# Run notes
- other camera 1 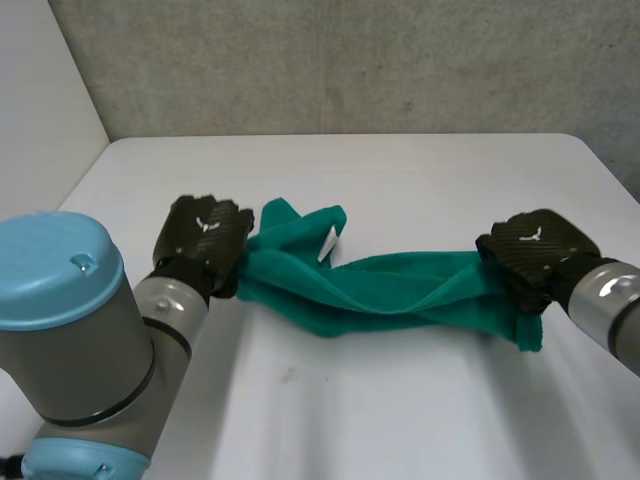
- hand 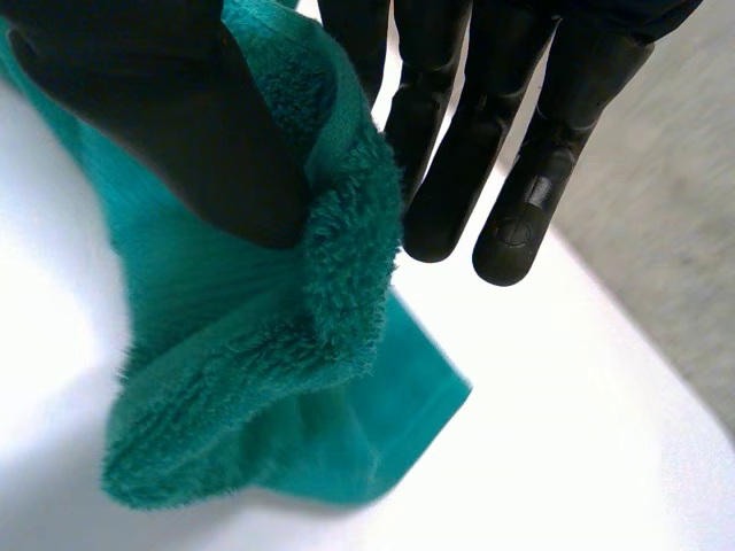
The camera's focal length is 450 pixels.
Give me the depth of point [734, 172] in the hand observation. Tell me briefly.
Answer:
Point [734, 172] in the hand observation sits about 0.552 metres away.
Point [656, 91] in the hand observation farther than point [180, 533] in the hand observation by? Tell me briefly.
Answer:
It's 0.393 metres deeper.
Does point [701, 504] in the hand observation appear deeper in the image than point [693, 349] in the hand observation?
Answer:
Nope.
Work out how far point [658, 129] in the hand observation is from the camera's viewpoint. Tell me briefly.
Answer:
I'd say 0.585 metres.
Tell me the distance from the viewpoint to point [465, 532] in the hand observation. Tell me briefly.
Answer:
Maybe 0.261 metres.
